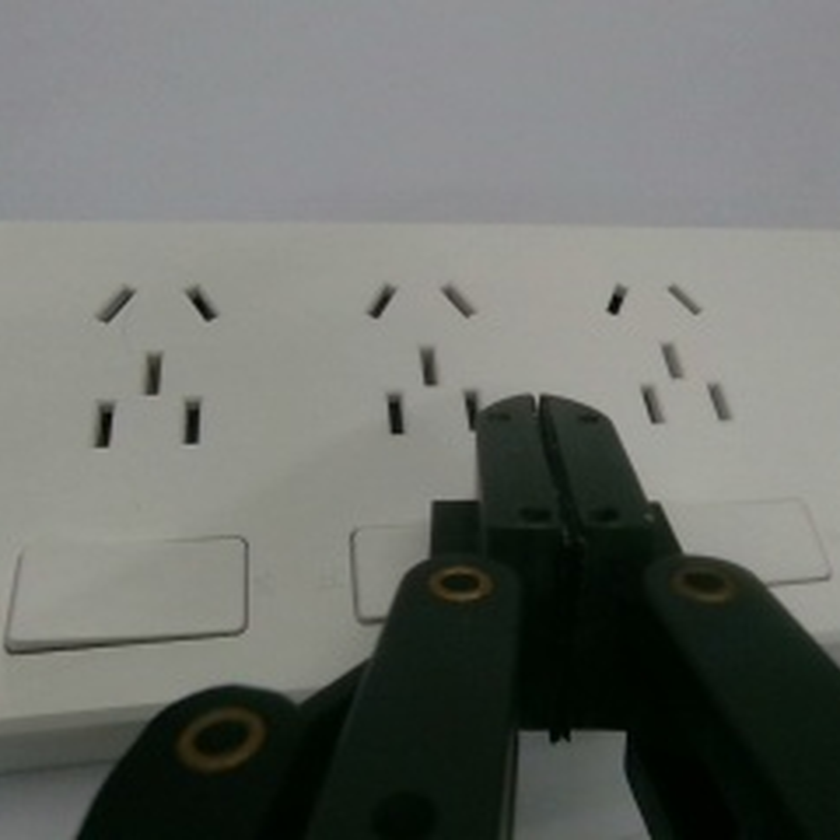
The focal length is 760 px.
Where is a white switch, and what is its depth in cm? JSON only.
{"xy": [106, 593], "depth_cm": 9.8}
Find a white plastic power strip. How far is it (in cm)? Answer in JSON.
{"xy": [131, 439], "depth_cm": 11.2}
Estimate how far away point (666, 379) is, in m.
0.132
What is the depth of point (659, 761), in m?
0.071
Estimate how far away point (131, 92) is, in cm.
18.9
